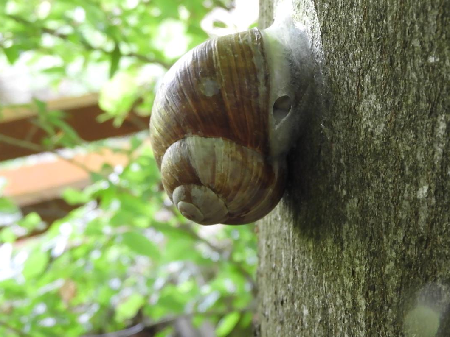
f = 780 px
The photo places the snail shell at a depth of 6.0 in.
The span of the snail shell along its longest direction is 1.6 in.
